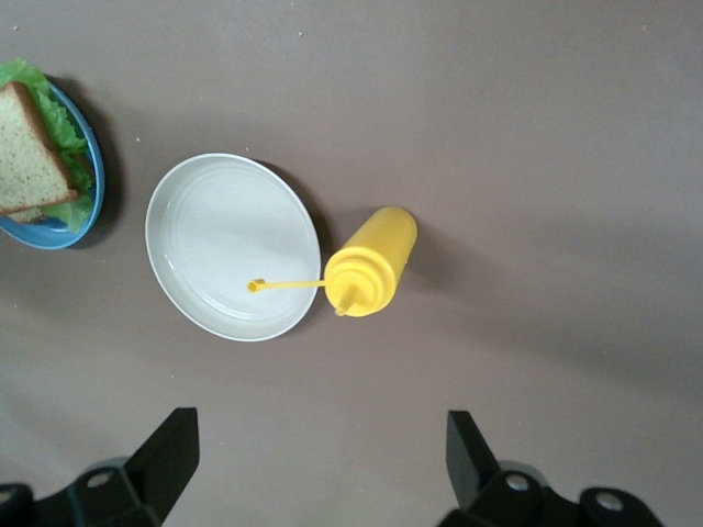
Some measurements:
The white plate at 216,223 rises 2.2 cm from the table.
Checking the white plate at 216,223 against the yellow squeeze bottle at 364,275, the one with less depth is the yellow squeeze bottle.
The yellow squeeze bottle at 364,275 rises 15.8 cm from the table.
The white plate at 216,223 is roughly 19.7 cm across.
